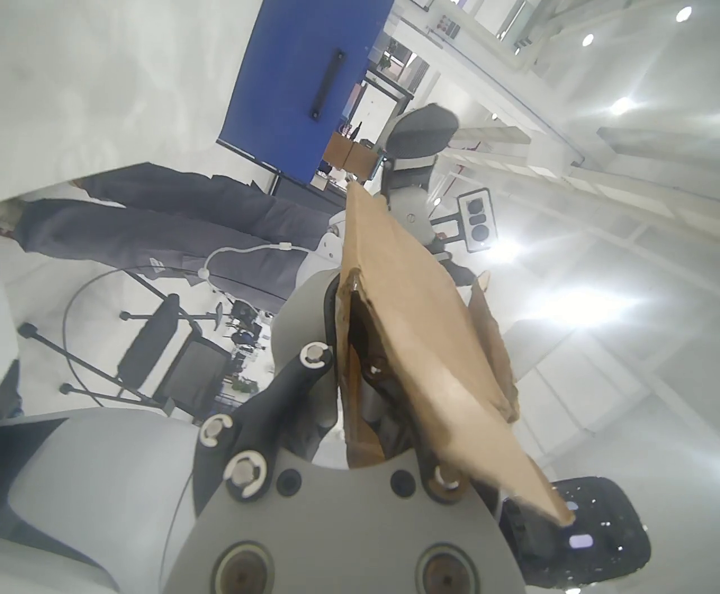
Could you work out the distance between pixel column 115, row 430 and pixel column 78, row 42? I need it in mm.
433 mm
Okay, pixel column 78, row 42 versus pixel column 559, row 324: which one's closer to the camera?
Pixel column 78, row 42
How much greater is the camera distance to pixel column 605, row 388 than to pixel column 328, row 352? I need it in mm.
3713 mm
How far from the camera would you say pixel column 120, row 196 is? I need it in mm.
874 mm
How far is pixel column 120, row 196 away from pixel column 559, row 324? I need it in mm.
6131 mm
depth from camera for pixel column 526, row 95
I need it in mm.
4555 mm
Give me the range from the camera to pixel column 115, row 430. I need it in mm.
351 mm
What's the as-the-crow-flies distance from pixel column 526, row 95 to pixel column 328, row 352? I need it in mm.
6564 mm
